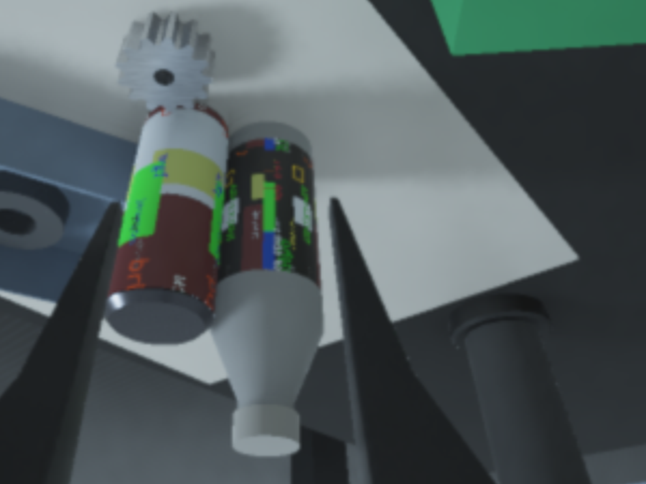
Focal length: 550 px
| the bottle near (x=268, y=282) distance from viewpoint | 27.4 centimeters |
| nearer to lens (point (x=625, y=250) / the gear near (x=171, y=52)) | the gear near (x=171, y=52) |
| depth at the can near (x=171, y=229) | 26.1 centimeters |
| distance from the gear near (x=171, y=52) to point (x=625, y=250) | 40.0 centimeters |
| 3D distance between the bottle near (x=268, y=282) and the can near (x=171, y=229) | 5.4 centimeters |
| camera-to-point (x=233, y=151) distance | 33.2 centimeters |
